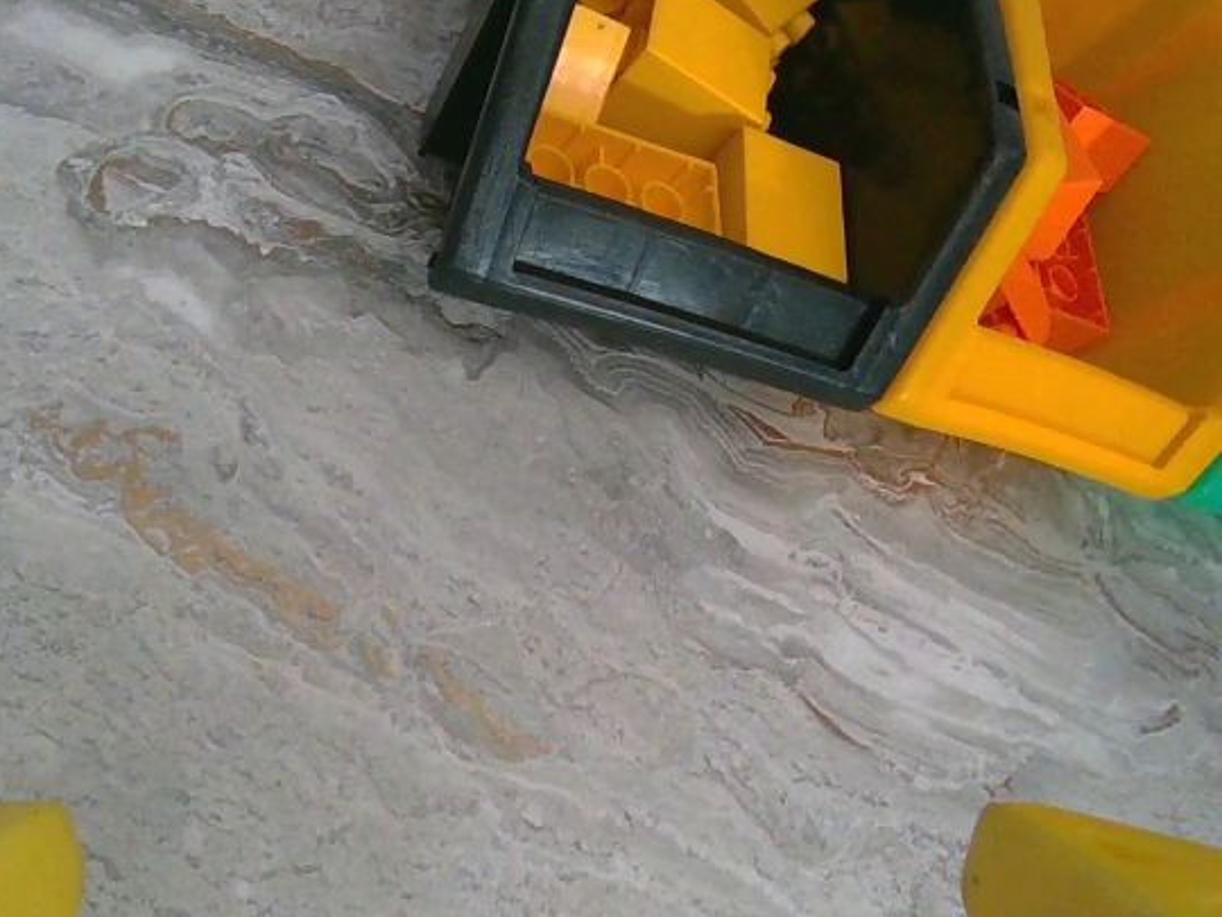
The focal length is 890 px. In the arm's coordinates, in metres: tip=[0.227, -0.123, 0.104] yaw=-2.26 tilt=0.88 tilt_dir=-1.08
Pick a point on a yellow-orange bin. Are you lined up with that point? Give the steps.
Yellow-orange bin: pixel (1123, 415)
Going straight down, the gripper lands at: (324, 846)
Gap right in the picture ~ 0.209 m
Gap up in the picture ~ 0.115 m
Picture right, in the arm's axes = (cos(yaw), sin(yaw)) = (cos(-2.26), sin(-2.26)) = (-0.636, -0.772)
Picture up, in the arm's axes = (-sin(yaw), cos(yaw)) = (0.772, -0.636)
Move = gap right * picture right + gap up * picture up = 0.209 * (-0.636, -0.772) + 0.115 * (0.772, -0.636) = (-0.044, -0.234) m
New position = tip + move = (0.227, -0.123) + (-0.044, -0.234) = (0.183, -0.357) m
Length of the move = sqrt((-0.044)**2 + (-0.234)**2) = 0.238 m
Lined up (within 0.02 m)? 0.238 >= 0.02, so no
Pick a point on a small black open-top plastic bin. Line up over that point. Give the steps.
Small black open-top plastic bin: pixel (897, 89)
Going straight down, the gripper lands at: (324, 846)
Gap right in the picture ~ 0.121 m
Gap up in the picture ~ 0.184 m
Picture right, in the arm's axes = (cos(yaw), sin(yaw)) = (cos(-2.26), sin(-2.26)) = (-0.636, -0.772)
Picture up, in the arm's axes = (-sin(yaw), cos(yaw)) = (0.772, -0.636)
Move = gap right * picture right + gap up * picture up = 0.121 * (-0.636, -0.772) + 0.184 * (0.772, -0.636) = (0.065, -0.210) m
New position = tip + move = (0.227, -0.123) + (0.065, -0.210) = (0.292, -0.333) m
Length of the move = sqrt(0.065**2 + (-0.210)**2) = 0.220 m
Lined up to begin with (within 0.02 m)? 0.220 >= 0.02, so no
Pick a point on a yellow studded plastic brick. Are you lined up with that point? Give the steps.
Yellow studded plastic brick: pixel (781, 202)
Going straight down, the gripper lands at: (324, 846)
Gap right in the picture ~ 0.097 m
Gap up in the picture ~ 0.155 m
Picture right, in the arm's axes = (cos(yaw), sin(yaw)) = (cos(-2.26), sin(-2.26)) = (-0.636, -0.772)
Picture up, in the arm's axes = (-sin(yaw), cos(yaw)) = (0.772, -0.636)
Move = gap right * picture right + gap up * picture up = 0.097 * (-0.636, -0.772) + 0.155 * (0.772, -0.636) = (0.058, -0.173) m
New position = tip + move = (0.227, -0.123) + (0.058, -0.173) = (0.285, -0.296) m
Length of the move = sqrt(0.058**2 + (-0.173)**2) = 0.182 m
Lined up (within 0.02 m)? 0.182 >= 0.02, so no
